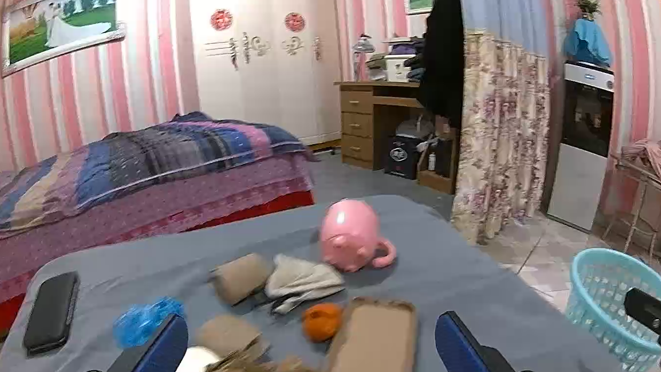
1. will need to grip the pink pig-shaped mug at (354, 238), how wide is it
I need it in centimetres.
Approx. 8.1 cm
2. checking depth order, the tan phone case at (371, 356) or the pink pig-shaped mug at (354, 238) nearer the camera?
The tan phone case
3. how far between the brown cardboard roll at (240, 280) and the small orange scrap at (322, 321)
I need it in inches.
Approx. 4.3 in
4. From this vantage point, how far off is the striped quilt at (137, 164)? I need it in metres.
Approx. 1.039 m
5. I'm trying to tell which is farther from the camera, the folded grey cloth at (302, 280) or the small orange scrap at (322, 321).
The folded grey cloth
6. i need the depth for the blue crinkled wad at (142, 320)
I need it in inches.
Approx. 9.8 in
